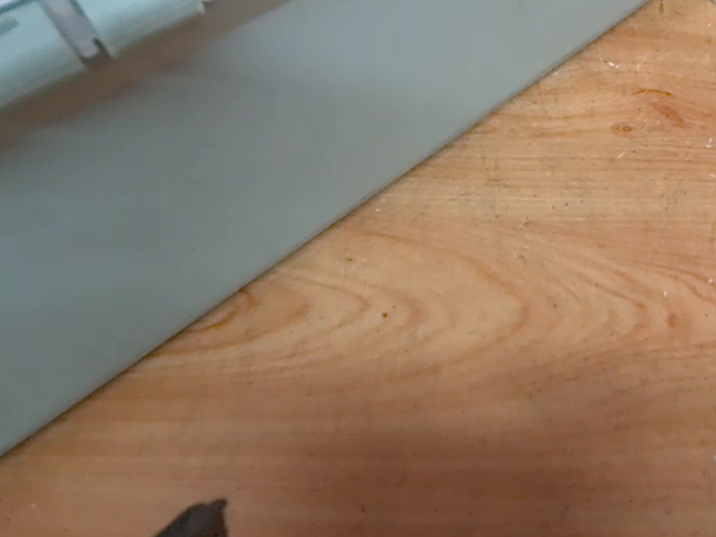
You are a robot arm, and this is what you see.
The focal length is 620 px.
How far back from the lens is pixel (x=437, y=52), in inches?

Approximately 6.8 in

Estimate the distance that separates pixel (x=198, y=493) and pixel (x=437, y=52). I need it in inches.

Approximately 5.0 in

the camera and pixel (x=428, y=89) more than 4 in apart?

Yes

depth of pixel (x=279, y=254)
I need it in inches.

Approximately 7.9 in

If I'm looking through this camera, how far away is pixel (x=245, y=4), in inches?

Approximately 4.9 in

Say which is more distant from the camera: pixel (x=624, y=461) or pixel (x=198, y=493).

Pixel (x=198, y=493)

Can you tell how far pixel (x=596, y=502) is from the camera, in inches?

Approximately 6.0 in

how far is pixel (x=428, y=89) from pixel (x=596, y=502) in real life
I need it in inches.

Approximately 4.6 in

